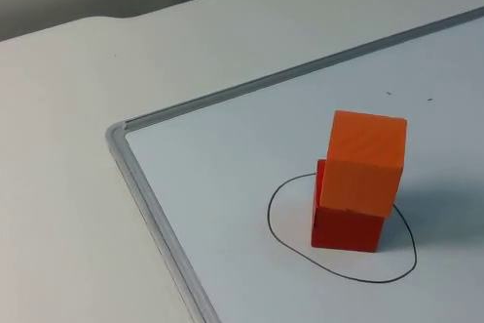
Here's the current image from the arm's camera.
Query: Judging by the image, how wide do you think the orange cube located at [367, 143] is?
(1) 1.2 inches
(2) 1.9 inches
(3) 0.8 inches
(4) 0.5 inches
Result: 2
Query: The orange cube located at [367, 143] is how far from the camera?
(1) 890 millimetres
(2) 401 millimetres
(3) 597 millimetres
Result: 2
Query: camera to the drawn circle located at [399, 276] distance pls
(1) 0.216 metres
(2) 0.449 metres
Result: 2
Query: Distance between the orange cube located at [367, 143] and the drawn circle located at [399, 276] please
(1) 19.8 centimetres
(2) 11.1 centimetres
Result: 2
